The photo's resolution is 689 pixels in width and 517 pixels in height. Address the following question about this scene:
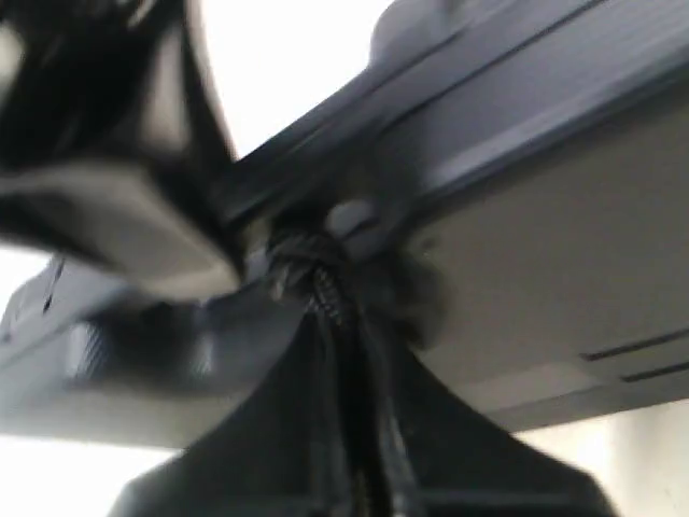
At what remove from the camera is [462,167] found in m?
0.094

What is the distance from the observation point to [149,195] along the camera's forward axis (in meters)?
0.093

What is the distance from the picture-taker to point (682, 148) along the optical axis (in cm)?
8.7

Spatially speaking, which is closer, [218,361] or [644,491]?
[218,361]

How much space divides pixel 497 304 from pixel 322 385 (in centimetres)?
6.5

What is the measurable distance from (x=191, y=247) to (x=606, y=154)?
7.9 cm

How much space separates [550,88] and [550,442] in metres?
0.225

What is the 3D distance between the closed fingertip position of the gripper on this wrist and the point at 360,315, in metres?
0.017

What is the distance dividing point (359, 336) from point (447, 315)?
44mm

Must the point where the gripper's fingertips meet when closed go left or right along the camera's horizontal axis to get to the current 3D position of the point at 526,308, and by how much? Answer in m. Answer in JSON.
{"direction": "right", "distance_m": 0.045}

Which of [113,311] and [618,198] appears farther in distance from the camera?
[113,311]

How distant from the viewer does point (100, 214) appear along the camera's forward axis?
0.320 ft

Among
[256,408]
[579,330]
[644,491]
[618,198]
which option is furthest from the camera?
[644,491]

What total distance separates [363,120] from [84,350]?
115 mm

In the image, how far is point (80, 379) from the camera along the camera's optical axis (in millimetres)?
160

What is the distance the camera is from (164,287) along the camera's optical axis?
125 millimetres

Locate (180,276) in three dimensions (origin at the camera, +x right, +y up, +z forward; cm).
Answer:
(-3.7, -0.9, 12.1)

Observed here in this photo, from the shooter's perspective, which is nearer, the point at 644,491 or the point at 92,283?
the point at 92,283

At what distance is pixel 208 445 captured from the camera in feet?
0.217

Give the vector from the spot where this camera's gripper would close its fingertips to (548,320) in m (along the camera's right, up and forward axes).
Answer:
(0.053, 0.009, 0.022)

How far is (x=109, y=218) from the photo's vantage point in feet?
0.322

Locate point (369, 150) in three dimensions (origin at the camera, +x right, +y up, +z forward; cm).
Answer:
(0.5, 1.7, 10.6)

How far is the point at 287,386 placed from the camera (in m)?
0.083

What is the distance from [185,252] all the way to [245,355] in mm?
60

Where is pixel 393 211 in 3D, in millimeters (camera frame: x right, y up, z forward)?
(10, 4, 103)

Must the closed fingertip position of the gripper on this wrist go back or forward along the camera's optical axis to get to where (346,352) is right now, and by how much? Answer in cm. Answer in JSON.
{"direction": "back", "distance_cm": 2.2}

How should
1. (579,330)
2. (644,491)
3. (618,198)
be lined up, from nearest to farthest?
(618,198), (579,330), (644,491)
